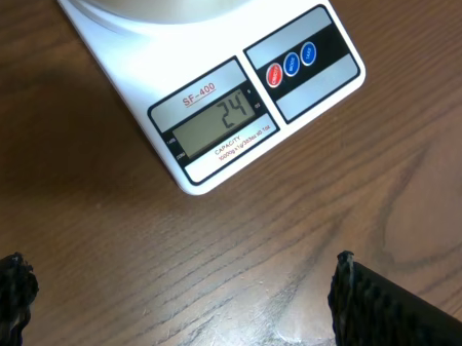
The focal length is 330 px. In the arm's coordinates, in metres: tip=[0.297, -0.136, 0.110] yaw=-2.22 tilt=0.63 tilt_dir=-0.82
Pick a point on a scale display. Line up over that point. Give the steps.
Scale display: pixel (221, 120)
Going straight down, the gripper lands at: (161, 245)
Error right in the image ~ 0.035 m
Error up in the image ~ 0.077 m
Image right, in the arm's axes = (cos(yaw), sin(yaw)) = (cos(-2.22), sin(-2.22)) = (-0.605, -0.797)
Image up, in the arm's axes = (-sin(yaw), cos(yaw)) = (0.797, -0.605)
Move = error right * image right + error up * image up = 0.035 * (-0.605, -0.797) + 0.077 * (0.797, -0.605) = (0.040, -0.074) m
Target = tip + move = (0.297, -0.136) + (0.040, -0.074) = (0.337, -0.210) m
Distance to move = sqrt(0.040**2 + (-0.074)**2) = 0.084 m
Lined up to begin with (within 0.02 m)? 0.084 >= 0.02, so no
